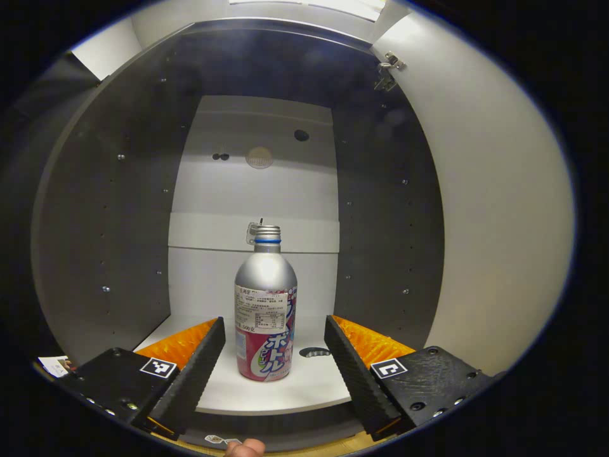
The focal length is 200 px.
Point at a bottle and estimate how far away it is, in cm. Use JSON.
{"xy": [264, 278], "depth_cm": 16.9}
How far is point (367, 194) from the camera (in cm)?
31.3
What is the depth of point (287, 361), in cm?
17.3
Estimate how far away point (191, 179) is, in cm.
37.7
